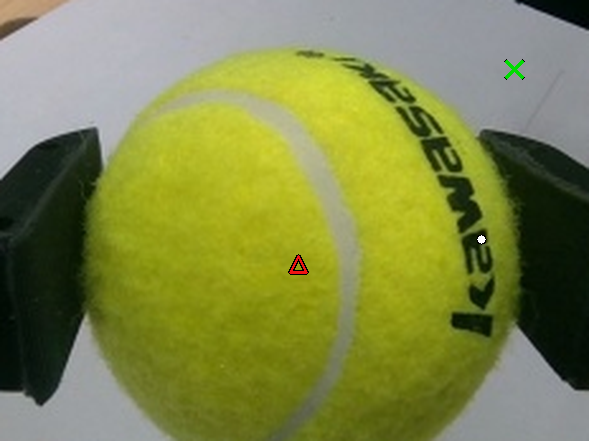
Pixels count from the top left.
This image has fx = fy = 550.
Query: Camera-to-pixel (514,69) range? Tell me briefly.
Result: Approximately 38.3 centimetres.
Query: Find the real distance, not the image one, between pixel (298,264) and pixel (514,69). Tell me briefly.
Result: It comes to 36.0 centimetres.
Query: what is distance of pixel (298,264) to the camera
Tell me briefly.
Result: 7.3 centimetres, roughly.
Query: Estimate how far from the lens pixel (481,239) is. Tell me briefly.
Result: It's 8.2 centimetres away.
